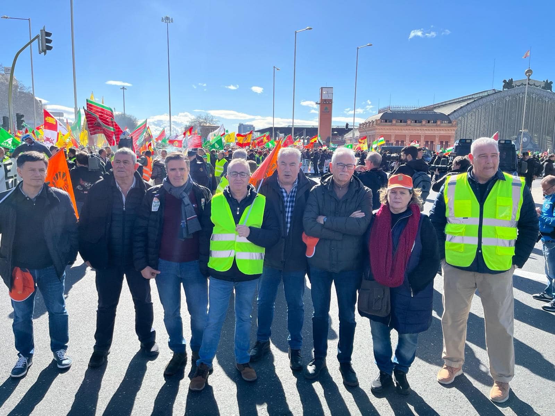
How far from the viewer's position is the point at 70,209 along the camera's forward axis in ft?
11.3

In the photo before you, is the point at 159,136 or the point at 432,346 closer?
the point at 432,346

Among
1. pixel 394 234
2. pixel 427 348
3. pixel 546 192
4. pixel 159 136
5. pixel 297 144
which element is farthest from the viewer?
pixel 297 144

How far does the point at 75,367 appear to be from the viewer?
3.43 metres

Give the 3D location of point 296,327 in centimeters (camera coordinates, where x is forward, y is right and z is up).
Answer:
(352, 18, -113)

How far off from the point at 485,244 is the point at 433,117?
77.4m

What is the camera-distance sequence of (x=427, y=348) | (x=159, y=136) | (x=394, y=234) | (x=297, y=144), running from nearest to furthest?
(x=394, y=234) < (x=427, y=348) < (x=159, y=136) < (x=297, y=144)

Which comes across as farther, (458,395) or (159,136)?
(159,136)

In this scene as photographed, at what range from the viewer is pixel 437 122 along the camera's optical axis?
69.5 metres

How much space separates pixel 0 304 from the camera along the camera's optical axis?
4.76m

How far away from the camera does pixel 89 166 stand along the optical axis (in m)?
6.09

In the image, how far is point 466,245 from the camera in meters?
3.15

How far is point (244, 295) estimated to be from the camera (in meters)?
3.22

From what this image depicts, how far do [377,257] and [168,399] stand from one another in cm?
205

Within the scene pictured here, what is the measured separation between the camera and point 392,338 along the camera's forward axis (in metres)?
4.07

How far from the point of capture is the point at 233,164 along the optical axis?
3.16 m

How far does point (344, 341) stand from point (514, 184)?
1.96 metres

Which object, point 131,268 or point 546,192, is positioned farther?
point 546,192

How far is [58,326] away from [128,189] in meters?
1.42

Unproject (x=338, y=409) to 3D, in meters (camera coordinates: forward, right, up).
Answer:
(2.91, 0.48, -1.58)

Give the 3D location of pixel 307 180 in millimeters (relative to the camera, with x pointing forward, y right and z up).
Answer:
(3760, 307, 275)

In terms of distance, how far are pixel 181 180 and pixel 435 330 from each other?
3.27 metres

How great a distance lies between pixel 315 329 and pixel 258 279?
689 mm
